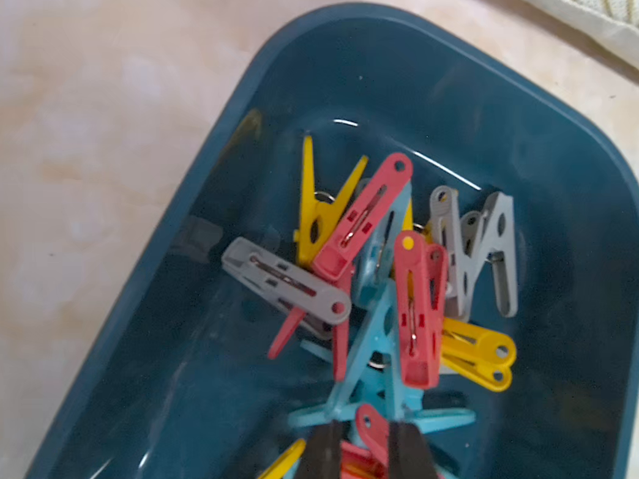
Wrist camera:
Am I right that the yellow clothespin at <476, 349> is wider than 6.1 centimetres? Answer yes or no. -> no
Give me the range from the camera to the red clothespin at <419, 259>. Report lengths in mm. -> approximately 157 millimetres
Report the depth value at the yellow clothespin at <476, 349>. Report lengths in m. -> approximately 0.16 metres
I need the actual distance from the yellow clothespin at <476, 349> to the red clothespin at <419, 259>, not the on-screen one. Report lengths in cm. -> approximately 4 centimetres
